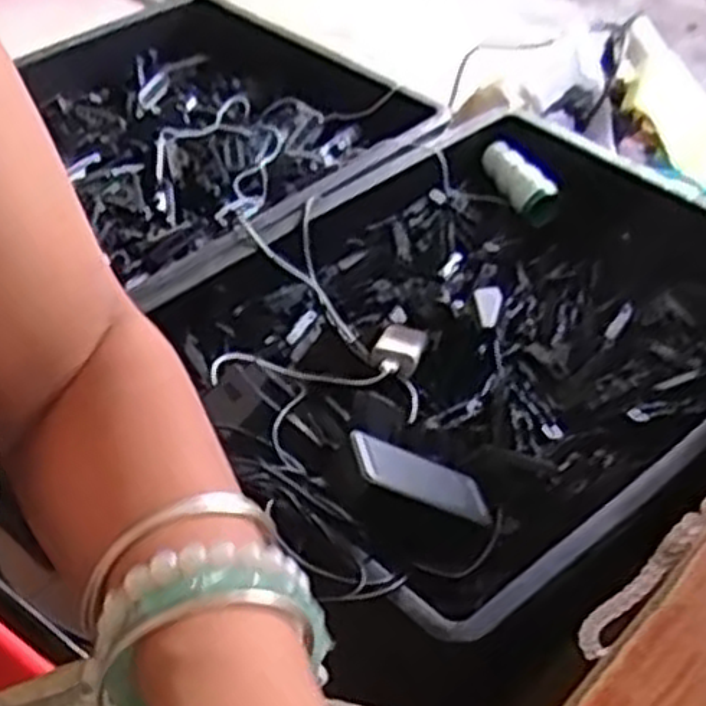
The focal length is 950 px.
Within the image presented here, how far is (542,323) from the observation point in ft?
3.187

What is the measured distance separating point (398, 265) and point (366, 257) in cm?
3.6

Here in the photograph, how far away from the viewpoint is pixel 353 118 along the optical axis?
1155 mm

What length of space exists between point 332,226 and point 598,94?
463 mm

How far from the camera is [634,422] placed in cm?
85.3

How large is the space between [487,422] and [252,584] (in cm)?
63.5

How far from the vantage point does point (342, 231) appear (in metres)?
1.010

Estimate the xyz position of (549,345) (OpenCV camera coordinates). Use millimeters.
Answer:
(176, -1, 940)

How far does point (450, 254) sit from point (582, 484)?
0.306 metres

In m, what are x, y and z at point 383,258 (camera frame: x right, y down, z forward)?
(0.025, -0.088, 0.995)

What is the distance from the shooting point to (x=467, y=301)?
929 mm

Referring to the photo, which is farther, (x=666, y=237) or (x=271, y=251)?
(x=666, y=237)

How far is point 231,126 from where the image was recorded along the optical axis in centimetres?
114.7

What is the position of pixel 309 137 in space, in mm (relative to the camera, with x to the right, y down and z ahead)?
(-57, -236, 1148)

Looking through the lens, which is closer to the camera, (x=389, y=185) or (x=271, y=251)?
(x=271, y=251)

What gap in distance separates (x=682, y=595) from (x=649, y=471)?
1.585 feet

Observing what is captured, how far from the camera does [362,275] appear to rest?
0.977 m

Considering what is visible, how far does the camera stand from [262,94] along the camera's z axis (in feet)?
3.950

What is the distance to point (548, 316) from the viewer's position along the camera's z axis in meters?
0.974

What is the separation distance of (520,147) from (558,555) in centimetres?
51.8
